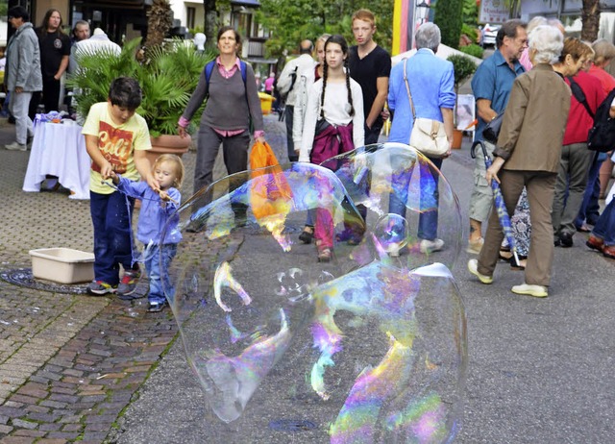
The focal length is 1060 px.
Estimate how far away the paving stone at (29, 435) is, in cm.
455.5
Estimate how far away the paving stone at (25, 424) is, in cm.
467.2
